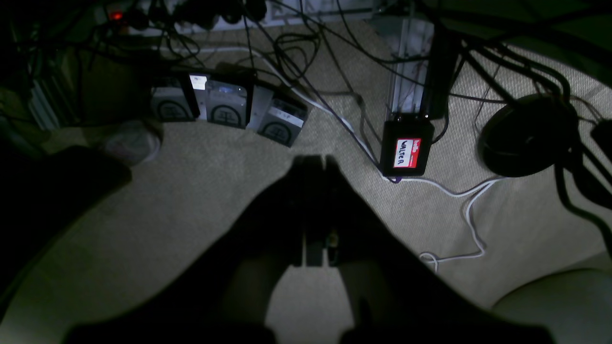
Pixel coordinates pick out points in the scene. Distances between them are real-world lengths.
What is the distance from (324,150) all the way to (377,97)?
0.596ft

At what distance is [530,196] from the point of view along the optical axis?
71.3 centimetres

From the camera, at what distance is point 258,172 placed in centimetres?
66.6

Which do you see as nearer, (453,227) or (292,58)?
(292,58)

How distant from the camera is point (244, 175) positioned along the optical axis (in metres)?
0.672

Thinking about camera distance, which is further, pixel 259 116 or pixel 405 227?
pixel 405 227

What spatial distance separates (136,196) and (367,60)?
71.1cm

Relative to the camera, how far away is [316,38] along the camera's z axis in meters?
0.501

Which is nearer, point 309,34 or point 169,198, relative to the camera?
point 309,34

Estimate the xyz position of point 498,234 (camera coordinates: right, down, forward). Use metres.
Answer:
(0.585, 0.188, 0.805)

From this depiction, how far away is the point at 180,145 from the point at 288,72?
322mm

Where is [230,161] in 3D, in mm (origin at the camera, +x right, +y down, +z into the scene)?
(-201, -34, 650)

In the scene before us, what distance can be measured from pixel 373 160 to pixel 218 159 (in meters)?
0.390

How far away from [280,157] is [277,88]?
16.1cm

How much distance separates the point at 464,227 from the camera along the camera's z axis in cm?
78.3

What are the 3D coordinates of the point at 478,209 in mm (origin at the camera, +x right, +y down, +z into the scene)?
(489, 102, 756)

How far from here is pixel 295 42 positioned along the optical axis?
50.2cm

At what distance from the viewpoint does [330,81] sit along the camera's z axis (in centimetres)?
55.2

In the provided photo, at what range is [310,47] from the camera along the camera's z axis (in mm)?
511

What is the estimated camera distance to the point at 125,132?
60.2 centimetres

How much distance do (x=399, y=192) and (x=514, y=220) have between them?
1.220 feet
